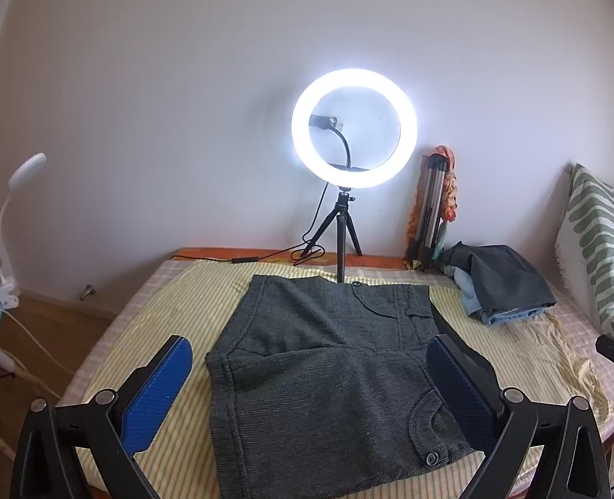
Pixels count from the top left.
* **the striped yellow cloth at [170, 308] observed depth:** 0.480 metres
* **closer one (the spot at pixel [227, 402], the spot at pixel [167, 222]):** The spot at pixel [227, 402]
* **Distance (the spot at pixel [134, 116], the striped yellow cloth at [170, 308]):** 0.515 metres
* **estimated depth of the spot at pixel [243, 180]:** 0.657 metres
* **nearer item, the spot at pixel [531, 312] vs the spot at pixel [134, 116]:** The spot at pixel [531, 312]
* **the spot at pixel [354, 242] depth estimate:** 0.699 metres
